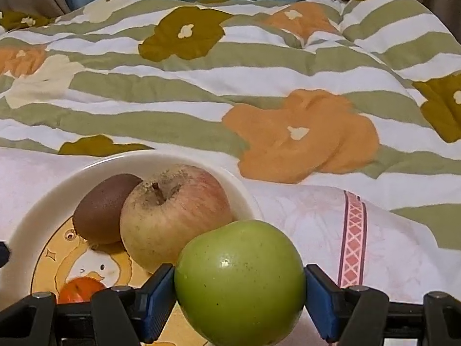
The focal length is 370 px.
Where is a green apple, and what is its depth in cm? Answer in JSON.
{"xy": [238, 276], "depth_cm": 11.7}
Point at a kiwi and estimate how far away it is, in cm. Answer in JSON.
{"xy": [97, 214], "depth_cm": 25.3}
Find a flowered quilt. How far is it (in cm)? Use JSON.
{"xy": [362, 97], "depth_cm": 65.4}
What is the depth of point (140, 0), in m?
1.073
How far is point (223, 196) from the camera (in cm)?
22.4
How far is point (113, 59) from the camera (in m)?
0.895
